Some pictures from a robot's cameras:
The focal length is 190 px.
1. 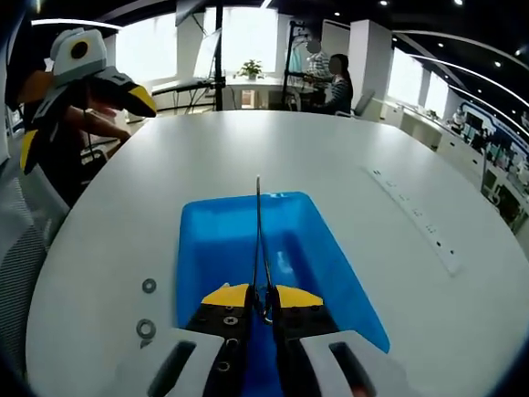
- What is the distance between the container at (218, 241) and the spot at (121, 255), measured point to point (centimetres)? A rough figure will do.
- 12 cm
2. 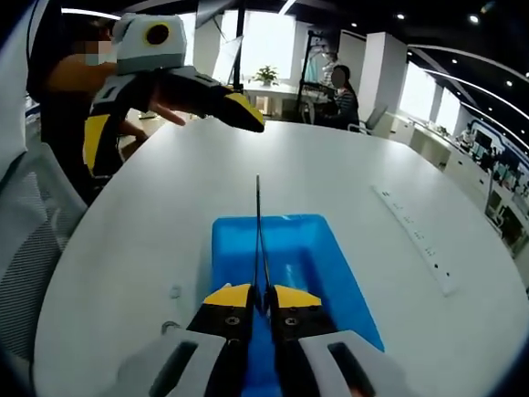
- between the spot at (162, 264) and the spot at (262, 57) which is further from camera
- The spot at (262, 57)
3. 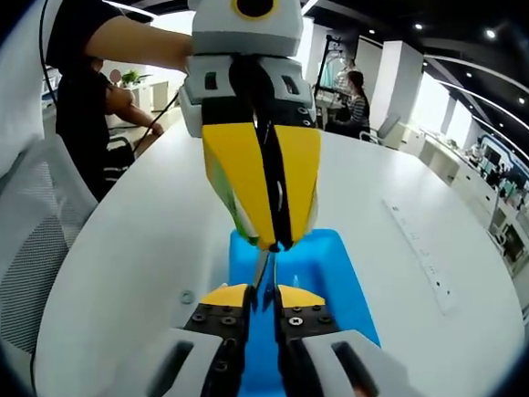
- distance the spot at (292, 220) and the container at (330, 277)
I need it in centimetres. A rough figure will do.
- 18 cm
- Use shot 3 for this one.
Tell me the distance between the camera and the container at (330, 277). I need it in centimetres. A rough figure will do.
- 20 cm
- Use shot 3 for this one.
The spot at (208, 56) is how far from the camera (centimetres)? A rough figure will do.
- 10 cm
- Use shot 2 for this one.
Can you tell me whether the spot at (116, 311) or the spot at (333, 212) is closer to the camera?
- The spot at (116, 311)
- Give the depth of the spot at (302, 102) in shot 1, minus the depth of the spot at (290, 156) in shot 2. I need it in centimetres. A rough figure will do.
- 161 cm
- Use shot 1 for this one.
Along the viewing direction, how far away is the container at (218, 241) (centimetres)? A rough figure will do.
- 19 cm
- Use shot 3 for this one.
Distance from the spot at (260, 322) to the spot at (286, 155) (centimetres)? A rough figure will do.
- 17 cm
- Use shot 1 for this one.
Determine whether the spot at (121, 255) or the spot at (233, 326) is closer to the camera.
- The spot at (233, 326)
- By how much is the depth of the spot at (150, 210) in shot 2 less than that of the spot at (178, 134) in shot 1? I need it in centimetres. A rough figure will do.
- 20 cm
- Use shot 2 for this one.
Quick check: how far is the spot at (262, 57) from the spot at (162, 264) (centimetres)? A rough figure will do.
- 424 cm
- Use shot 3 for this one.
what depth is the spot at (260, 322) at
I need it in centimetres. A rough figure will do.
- 16 cm
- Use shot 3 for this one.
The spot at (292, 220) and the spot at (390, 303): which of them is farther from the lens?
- The spot at (390, 303)
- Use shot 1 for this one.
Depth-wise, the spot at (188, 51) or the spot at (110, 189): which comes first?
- The spot at (110, 189)
